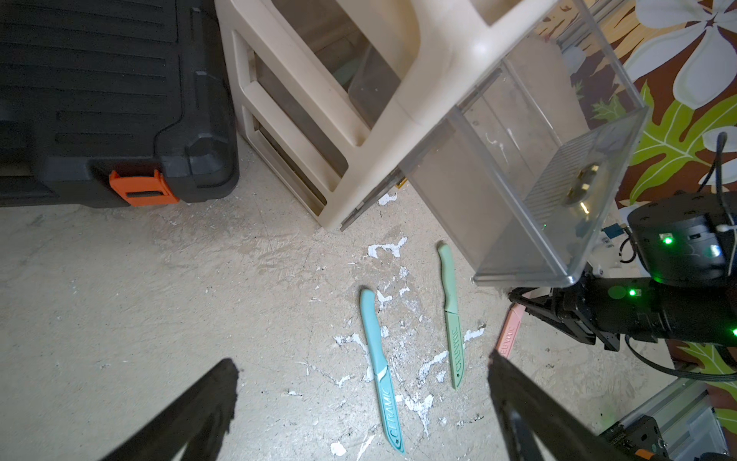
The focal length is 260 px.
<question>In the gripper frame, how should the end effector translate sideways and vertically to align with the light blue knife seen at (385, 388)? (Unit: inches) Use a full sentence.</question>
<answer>It's 0.9 in to the right and 7.7 in down in the gripper's frame.</answer>
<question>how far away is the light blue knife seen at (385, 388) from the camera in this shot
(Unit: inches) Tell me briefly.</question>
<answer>Approximately 11.5 in.</answer>
